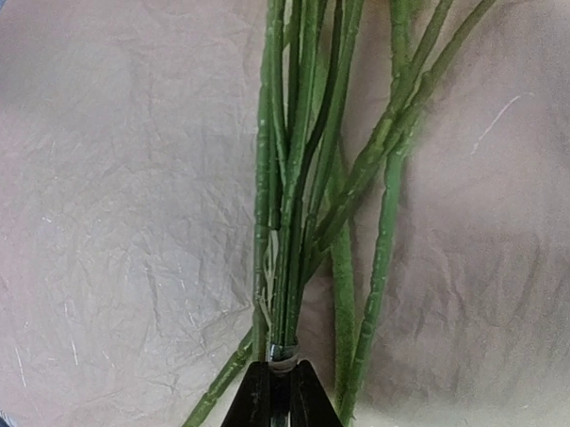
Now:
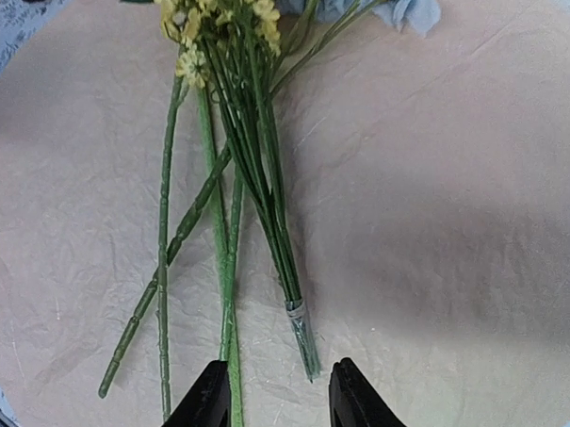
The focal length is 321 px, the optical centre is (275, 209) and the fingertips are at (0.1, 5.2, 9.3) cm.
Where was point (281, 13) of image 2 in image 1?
out of view
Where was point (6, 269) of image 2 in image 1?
[4, 286]
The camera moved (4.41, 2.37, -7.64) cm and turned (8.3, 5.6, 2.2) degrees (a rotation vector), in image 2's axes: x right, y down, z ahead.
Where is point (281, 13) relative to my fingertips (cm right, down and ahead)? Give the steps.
Match in image 1: out of view, so can't triangulate
Depth: about 18.3 cm
Right of the camera: about 0.4 cm
Down from the camera: about -12.8 cm
From the fingertips = (right, down, depth) - fingertips = (0.4, -12.8, 18.3) - (0.1, 5.2, 9.3) = (0.3, -18.0, 9.0) cm
Between the fingers? no
